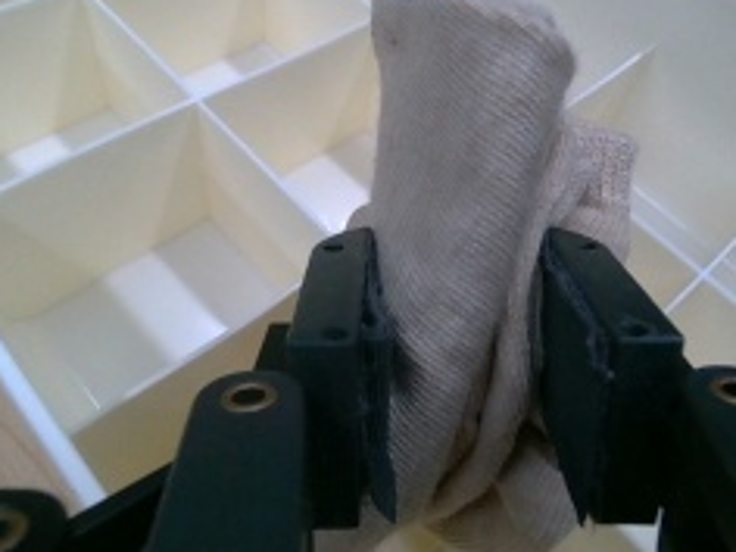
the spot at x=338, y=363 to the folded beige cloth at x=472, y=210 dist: 25 mm
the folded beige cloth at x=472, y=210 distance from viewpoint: 82 mm
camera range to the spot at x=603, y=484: 75 mm
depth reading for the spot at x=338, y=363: 72 mm
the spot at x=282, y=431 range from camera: 64 mm
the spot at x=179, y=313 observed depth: 189 mm
